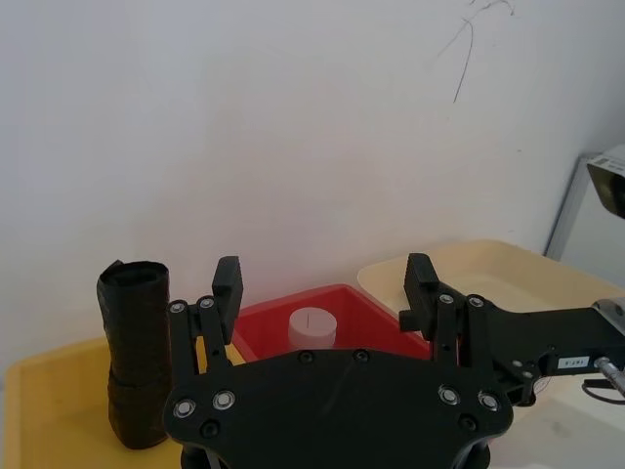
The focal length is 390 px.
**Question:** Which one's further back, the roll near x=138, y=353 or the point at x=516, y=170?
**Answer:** point at x=516, y=170

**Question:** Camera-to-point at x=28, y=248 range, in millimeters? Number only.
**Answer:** 328

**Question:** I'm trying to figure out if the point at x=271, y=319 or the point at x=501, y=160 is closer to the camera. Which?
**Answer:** point at x=271, y=319

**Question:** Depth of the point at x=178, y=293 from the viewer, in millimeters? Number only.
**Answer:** 425

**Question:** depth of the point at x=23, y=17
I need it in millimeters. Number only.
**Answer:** 278

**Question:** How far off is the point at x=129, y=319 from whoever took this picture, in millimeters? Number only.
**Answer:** 286

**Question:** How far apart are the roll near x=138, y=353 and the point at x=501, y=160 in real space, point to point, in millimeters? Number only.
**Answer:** 634

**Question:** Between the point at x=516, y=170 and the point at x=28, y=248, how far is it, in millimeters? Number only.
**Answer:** 734

